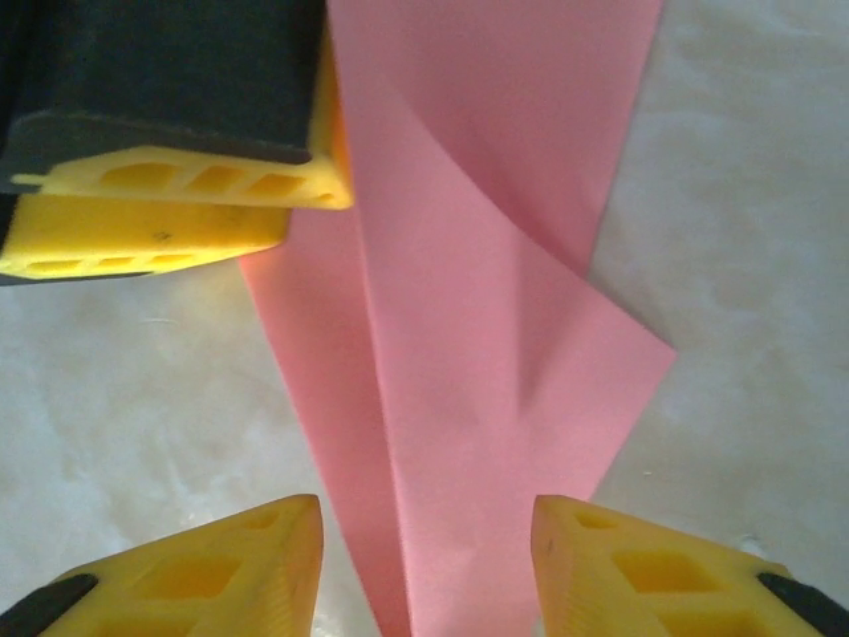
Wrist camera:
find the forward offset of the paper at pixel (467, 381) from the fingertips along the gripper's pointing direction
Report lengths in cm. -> 3.4 cm
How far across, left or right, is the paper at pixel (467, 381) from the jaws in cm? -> Right by 0.9 cm
